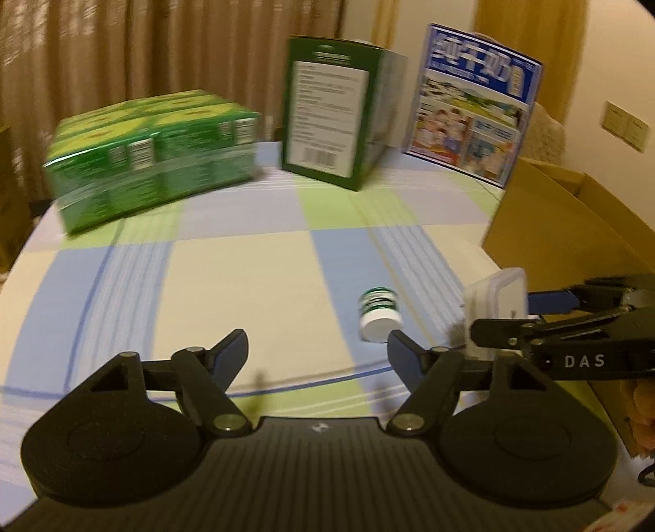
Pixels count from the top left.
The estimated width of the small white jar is 3.0 centimetres.
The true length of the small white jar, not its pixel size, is 4.4 centimetres.
